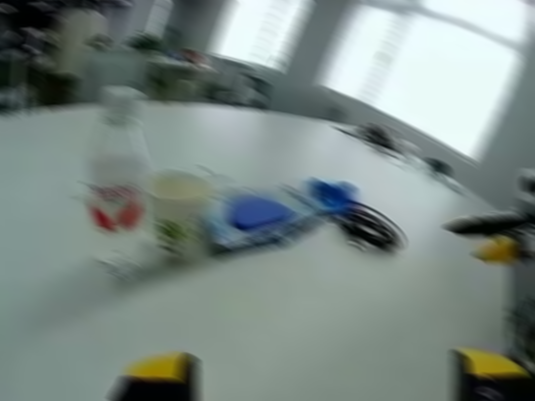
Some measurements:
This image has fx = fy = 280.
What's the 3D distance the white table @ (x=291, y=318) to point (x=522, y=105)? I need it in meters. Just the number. 2.336
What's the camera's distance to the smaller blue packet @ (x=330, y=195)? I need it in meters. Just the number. 0.538
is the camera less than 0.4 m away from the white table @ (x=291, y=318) yes
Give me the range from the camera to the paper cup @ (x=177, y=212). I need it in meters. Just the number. 0.259
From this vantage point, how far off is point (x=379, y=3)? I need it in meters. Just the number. 2.140
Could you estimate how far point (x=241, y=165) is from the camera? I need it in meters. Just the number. 0.588
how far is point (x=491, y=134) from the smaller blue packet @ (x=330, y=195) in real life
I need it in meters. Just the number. 1.962
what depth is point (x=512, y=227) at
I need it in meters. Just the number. 0.269
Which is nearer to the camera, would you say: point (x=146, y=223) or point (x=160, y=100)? point (x=146, y=223)
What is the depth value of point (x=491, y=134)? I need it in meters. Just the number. 1.589
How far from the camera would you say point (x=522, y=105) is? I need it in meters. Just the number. 1.348
